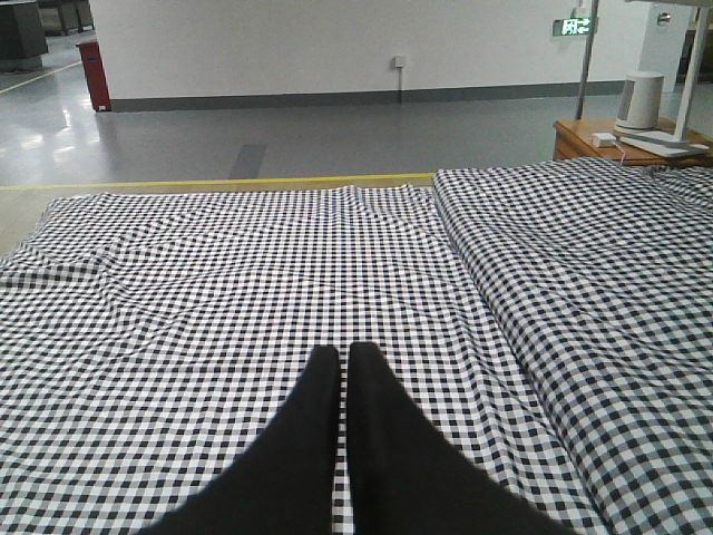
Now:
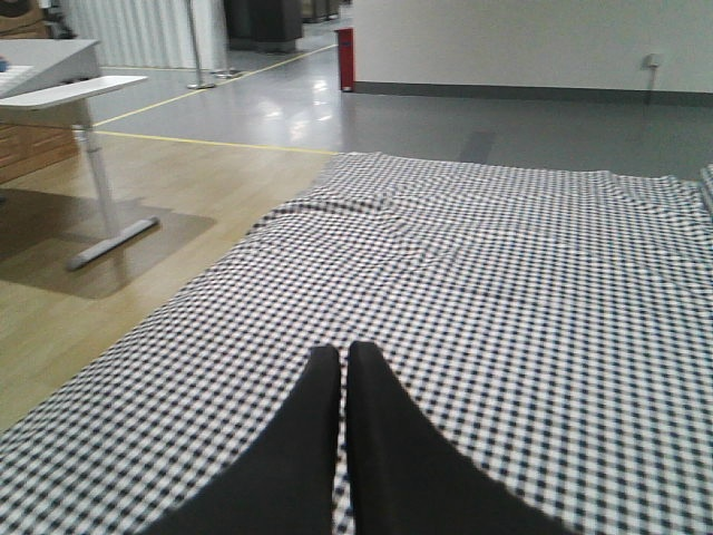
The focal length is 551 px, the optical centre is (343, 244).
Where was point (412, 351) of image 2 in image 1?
[113, 485]
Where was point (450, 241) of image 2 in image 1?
[183, 300]
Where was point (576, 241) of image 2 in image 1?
[320, 274]
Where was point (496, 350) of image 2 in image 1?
[220, 453]
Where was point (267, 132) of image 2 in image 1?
[6, 167]
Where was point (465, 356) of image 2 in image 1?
[182, 474]
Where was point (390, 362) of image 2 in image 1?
[77, 514]
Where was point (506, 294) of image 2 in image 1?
[241, 364]
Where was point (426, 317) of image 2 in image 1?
[137, 424]
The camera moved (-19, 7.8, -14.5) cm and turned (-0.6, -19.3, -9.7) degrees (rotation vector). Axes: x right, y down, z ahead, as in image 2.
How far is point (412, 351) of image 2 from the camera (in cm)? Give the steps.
Same point in image 1: (113, 485)
Lens distortion: small
Corrected for the turn = (113, 485) rotated by (0.6, 19.3, 9.7) degrees = (278, 434)
Parallax in x = 278 - 412 = -134 px
Pixels from centre = 278 - 343 = -65 px
Depth = (focal length * move right - pixels from centre * move ahead) / parallax = (551 * (-19) - (-65) * (-14.5)) / (-134) = (-10469 - 942.5) / (-134) = -11411.5 / (-134) = 85.2 cm
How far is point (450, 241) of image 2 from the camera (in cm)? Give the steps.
Same point in image 1: (183, 300)
Lens distortion: small
Corrected for the turn = (183, 300) rotated by (0.6, 19.3, 9.7) degrees = (366, 281)
Parallax in x = 366 - 450 = -84 px
Pixels from centre = 366 - 343 = 23 px
Depth = (focal length * move right - pixels from centre * move ahead) / parallax = (551 * (-19) - 23 * (-14.5)) / (-84) = (-10469 - (-333.5)) / (-84) = -10135.5 / (-84) = 120.7 cm
